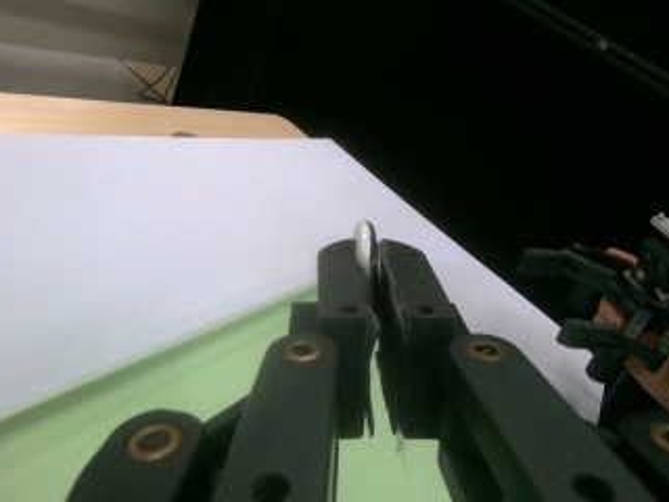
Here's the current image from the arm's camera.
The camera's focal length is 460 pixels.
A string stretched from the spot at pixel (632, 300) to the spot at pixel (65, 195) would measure 0.46m.
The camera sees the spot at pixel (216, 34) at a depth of 1.33m.
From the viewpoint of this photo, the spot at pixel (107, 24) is 1.44m away.
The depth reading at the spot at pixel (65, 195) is 0.33m.
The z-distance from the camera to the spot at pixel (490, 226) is 1.25m.
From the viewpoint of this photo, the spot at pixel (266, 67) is 1.51m away.
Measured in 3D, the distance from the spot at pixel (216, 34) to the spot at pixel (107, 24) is 0.41m.
